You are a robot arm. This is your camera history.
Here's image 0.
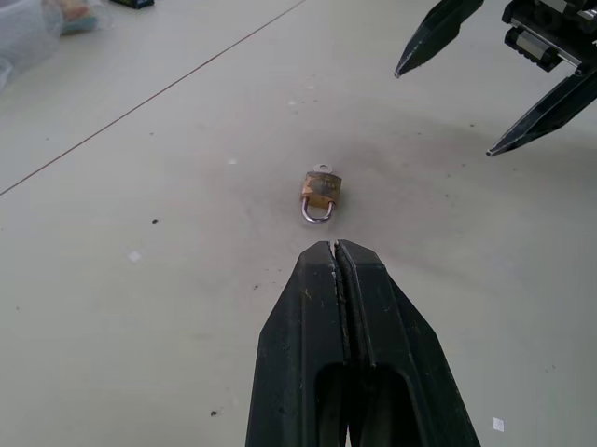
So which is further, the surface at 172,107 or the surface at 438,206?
the surface at 172,107
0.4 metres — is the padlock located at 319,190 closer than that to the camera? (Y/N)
Y
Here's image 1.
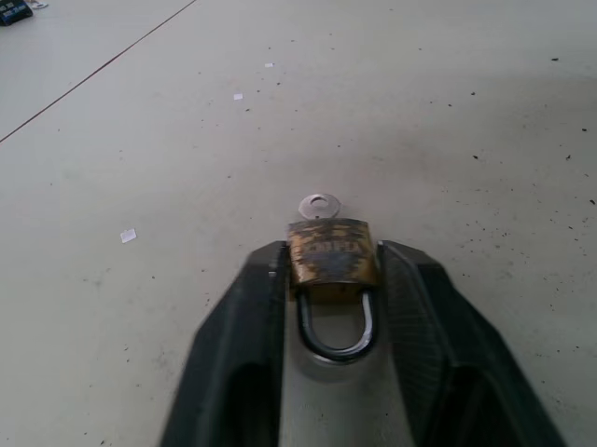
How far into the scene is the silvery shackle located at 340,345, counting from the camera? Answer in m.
0.090 metres
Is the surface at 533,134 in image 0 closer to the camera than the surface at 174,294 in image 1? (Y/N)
N
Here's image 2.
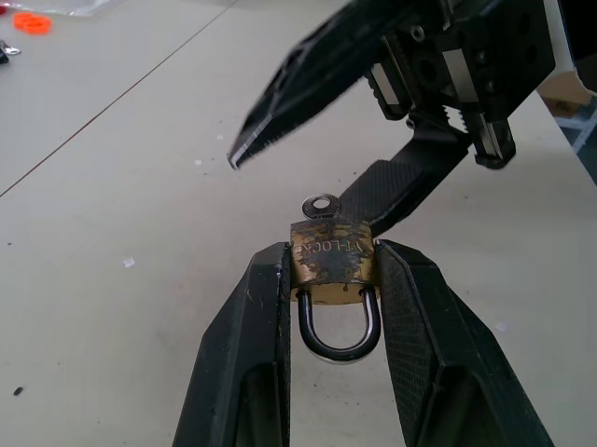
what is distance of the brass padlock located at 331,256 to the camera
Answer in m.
0.093 metres
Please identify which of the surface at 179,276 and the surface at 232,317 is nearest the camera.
the surface at 232,317
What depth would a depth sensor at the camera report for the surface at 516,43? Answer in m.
0.105 metres
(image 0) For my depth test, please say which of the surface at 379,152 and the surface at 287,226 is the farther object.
the surface at 379,152
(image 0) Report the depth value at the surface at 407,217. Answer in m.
0.235 metres
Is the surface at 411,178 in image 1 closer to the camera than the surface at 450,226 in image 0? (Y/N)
Y
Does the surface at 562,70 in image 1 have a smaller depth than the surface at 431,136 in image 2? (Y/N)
N
